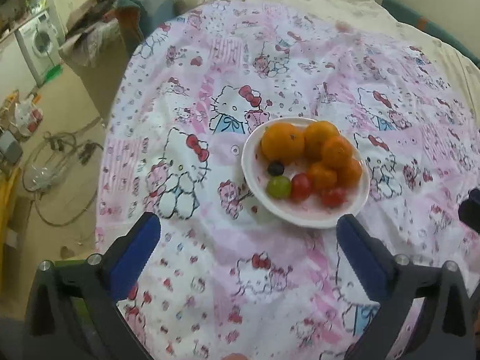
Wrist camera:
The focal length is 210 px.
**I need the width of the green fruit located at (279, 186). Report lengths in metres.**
0.033 m.

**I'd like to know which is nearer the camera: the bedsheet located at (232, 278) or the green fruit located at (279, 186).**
The bedsheet.

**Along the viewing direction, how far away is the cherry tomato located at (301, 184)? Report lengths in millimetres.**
270 mm.

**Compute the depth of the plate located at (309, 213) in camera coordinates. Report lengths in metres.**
0.263 m.

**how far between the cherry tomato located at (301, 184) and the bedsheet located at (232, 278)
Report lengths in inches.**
5.8 in.

